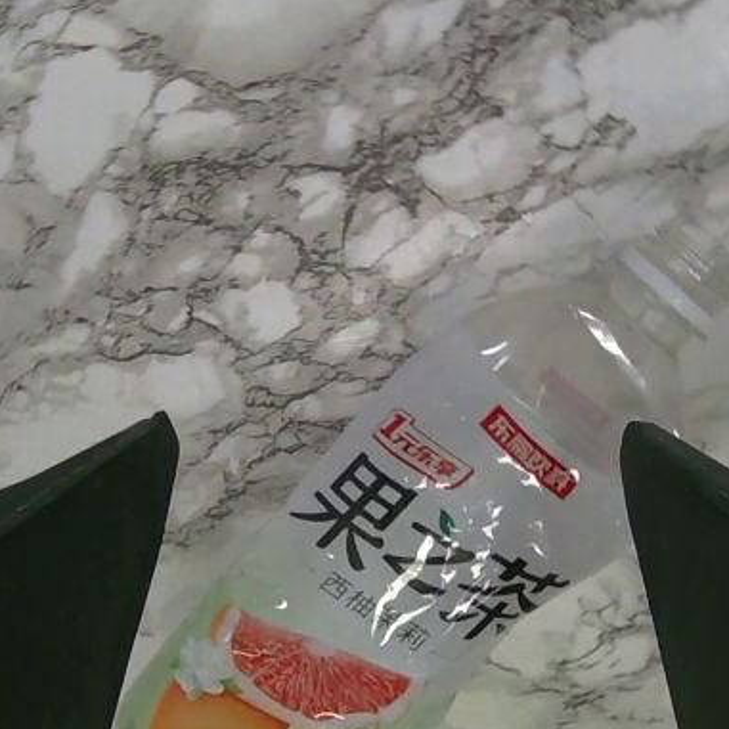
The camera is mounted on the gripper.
### How much distance separates the camera from the labelled bottle seen at (408, 603), in centimetres?
18.3cm

